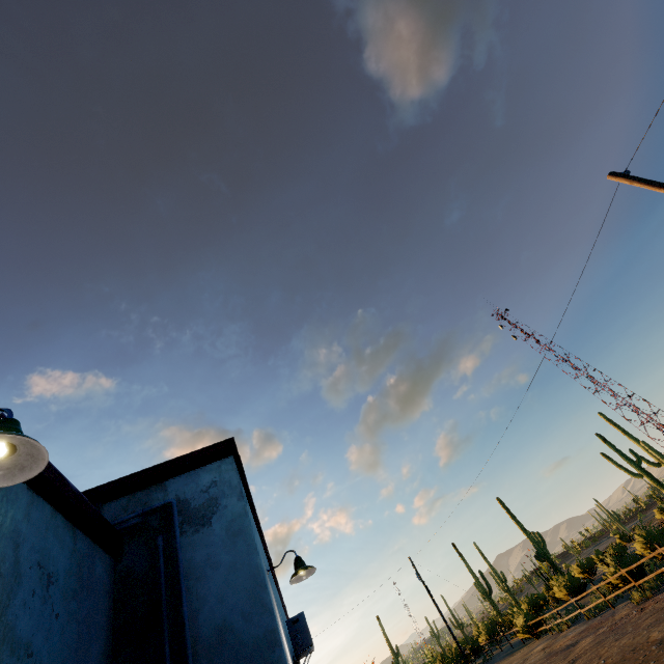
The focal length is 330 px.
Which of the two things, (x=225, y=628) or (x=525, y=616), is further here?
(x=525, y=616)

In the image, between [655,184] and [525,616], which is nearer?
[655,184]

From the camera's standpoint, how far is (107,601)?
3617 millimetres

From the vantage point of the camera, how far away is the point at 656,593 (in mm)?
11945

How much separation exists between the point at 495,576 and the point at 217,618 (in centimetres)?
5723

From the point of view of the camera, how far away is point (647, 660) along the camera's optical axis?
20.3ft

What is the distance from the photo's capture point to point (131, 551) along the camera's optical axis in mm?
4125

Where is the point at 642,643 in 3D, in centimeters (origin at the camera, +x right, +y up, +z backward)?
(675, -677, -721)

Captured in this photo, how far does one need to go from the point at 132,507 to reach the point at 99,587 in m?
1.08

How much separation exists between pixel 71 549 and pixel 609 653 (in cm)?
1198

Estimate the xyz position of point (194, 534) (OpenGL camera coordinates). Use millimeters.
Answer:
(-1771, -2613, -4277)

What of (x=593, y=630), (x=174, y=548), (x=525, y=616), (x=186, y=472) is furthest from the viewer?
(x=525, y=616)

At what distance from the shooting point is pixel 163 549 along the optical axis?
13.6 ft

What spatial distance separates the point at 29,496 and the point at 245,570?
2.41 metres

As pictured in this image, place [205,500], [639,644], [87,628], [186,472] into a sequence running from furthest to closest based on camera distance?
[639,644] → [186,472] → [205,500] → [87,628]

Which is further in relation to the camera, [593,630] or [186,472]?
[593,630]

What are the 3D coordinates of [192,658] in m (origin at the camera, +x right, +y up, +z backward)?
(-1.43, -3.34, -3.40)

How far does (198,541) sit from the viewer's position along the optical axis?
13.9 ft

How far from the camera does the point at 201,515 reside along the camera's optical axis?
14.6ft

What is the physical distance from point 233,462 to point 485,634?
44194mm

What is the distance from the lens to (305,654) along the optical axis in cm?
659

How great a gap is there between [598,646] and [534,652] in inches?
407

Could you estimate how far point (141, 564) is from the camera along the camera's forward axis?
4.02m
